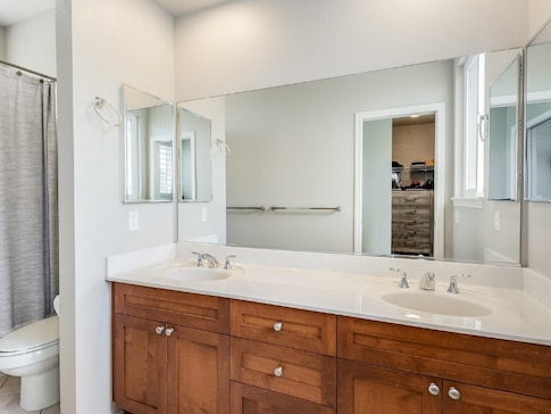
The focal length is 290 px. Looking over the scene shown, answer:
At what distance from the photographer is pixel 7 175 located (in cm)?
197

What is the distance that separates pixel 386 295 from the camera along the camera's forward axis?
143cm

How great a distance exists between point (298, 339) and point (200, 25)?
2.10m

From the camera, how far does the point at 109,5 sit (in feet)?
5.25

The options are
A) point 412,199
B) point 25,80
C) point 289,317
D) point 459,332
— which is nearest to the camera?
point 459,332

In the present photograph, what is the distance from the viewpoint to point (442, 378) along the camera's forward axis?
3.59 feet

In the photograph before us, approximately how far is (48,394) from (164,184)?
1.47m

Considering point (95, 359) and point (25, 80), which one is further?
point (25, 80)

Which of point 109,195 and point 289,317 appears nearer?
point 289,317

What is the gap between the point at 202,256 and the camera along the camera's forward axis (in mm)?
1947

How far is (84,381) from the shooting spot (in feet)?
5.14

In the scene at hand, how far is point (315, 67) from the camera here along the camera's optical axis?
5.78 ft

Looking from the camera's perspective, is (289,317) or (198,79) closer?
(289,317)

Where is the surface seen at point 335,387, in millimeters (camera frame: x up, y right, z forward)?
(-722, 238, 1232)

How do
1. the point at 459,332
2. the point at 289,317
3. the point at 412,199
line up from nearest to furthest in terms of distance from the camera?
the point at 459,332, the point at 289,317, the point at 412,199

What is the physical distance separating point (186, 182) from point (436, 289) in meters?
1.70

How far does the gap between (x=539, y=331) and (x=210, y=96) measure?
2061mm

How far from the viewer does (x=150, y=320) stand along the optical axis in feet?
5.23

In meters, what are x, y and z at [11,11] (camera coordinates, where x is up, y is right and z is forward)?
(1.60, -2.16, 2.23)

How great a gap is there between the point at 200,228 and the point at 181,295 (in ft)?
2.31

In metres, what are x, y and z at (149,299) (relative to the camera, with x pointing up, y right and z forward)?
(-0.50, -0.69, 1.60)

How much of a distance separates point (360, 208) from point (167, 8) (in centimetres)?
192

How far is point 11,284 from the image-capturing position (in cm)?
203
